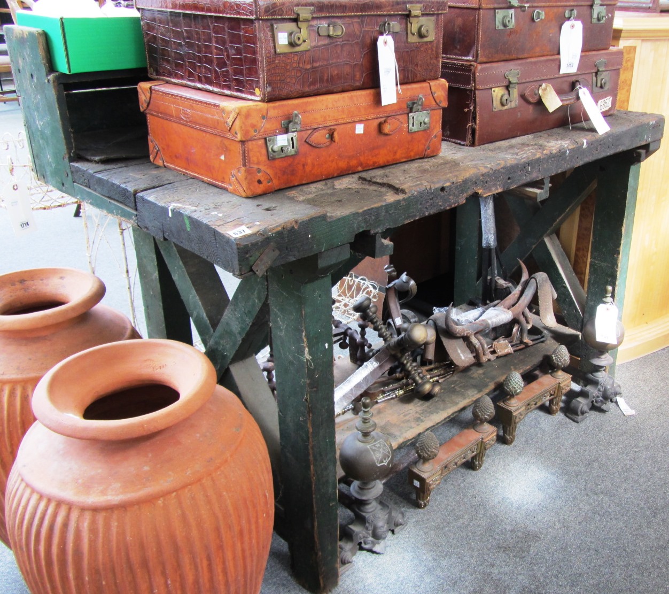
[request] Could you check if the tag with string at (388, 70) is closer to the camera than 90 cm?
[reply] no
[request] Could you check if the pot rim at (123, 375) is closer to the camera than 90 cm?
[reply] no
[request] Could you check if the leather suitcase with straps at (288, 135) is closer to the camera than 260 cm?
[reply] yes
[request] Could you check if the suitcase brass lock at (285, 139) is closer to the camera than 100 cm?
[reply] no
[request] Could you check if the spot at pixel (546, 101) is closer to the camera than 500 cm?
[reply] yes
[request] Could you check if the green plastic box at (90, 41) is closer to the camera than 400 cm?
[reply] yes
